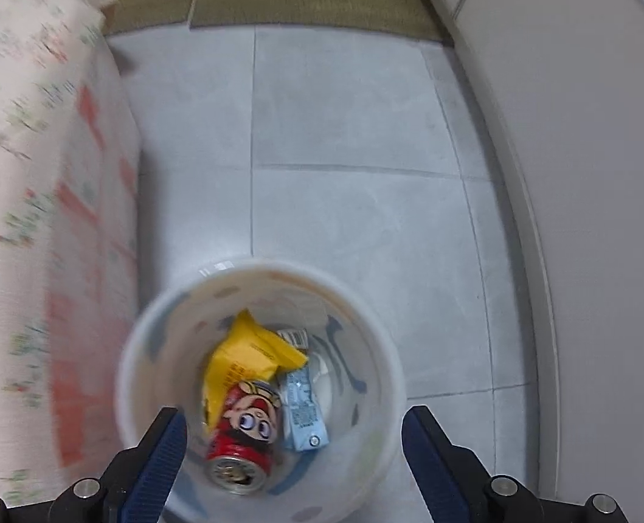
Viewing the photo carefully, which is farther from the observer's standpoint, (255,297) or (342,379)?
(342,379)

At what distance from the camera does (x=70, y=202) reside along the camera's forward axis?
21.9cm

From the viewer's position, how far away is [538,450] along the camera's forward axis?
0.40 m

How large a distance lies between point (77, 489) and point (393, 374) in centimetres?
19.7

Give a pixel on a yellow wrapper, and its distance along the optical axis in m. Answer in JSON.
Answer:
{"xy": [245, 357], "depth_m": 0.305}

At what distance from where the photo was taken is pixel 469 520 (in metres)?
0.06

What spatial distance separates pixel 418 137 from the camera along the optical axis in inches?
20.33

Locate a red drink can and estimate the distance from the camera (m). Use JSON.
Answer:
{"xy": [248, 429], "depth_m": 0.249}

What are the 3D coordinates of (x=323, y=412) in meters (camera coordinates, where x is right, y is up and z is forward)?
(0.003, -0.147, 0.347)

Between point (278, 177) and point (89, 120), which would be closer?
point (89, 120)

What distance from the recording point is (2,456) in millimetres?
110

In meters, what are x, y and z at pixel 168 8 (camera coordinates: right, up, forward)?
(-0.271, 0.492, 0.548)

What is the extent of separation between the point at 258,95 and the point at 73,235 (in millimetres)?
363

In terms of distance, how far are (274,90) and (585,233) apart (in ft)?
1.44

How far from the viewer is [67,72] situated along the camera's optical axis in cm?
19.7

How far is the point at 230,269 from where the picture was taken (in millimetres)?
233

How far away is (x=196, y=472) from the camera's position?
23.7cm

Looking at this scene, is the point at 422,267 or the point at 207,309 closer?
the point at 207,309

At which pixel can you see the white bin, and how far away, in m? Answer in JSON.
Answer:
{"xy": [373, 374], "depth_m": 0.258}

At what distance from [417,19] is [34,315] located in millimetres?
778
